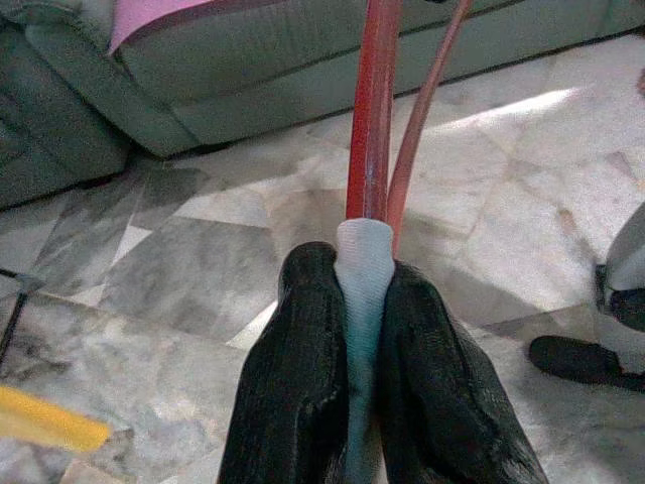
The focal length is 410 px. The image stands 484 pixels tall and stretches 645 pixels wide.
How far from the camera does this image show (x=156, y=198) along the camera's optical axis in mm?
1173

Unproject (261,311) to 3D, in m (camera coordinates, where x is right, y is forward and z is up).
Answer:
(-0.137, 0.889, -0.150)

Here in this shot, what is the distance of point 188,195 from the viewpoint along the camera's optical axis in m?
1.145

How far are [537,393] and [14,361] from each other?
1160mm

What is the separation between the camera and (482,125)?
1.031 metres

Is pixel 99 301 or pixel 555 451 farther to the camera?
pixel 99 301

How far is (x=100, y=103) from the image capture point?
1046 millimetres

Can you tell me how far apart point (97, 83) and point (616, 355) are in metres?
1.205

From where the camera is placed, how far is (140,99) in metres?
1.023

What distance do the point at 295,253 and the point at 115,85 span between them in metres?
1.109

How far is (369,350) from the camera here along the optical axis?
75mm

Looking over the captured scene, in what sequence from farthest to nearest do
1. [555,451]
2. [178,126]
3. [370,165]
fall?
[178,126] → [555,451] → [370,165]

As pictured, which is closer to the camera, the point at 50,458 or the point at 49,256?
the point at 50,458

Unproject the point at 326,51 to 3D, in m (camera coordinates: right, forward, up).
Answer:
(0.004, 0.941, 0.443)

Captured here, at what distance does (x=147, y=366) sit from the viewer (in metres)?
0.889

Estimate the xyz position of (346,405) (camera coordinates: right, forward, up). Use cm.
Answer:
(0.3, 6.1, -2.5)

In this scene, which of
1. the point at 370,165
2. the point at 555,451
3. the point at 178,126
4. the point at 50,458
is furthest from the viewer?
the point at 178,126

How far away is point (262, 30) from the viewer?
0.868m

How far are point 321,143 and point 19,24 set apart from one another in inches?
28.90

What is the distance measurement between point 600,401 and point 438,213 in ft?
1.511

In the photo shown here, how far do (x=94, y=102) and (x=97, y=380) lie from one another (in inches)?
27.25

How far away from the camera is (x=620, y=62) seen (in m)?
1.026

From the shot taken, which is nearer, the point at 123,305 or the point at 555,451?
the point at 555,451
